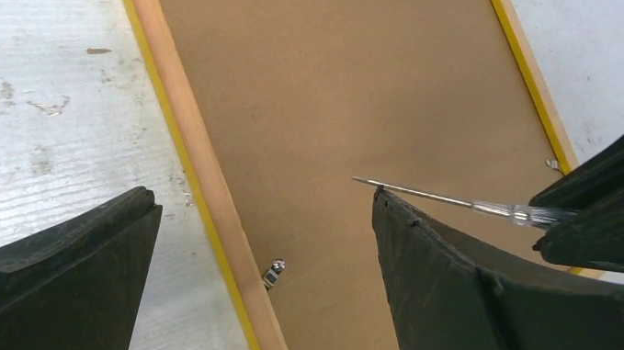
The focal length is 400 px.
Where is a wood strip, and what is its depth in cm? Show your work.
Position in the image: (196, 151)
Edge pixels: (179, 152), (210, 141)
Apparent span = √((210 − 179)² + (152 − 141)²) = 33 px
Actual span ≈ 1.8 cm
Depth = focal length × actual span / apparent span = 400 × 1.8 / 33 = 21.8 cm
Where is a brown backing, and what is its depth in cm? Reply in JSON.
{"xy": [355, 77], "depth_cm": 28.7}
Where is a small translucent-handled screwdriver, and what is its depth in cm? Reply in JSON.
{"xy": [526, 215], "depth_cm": 17.1}
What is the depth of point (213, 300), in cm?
22.3
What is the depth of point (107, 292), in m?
0.105
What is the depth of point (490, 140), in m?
0.334
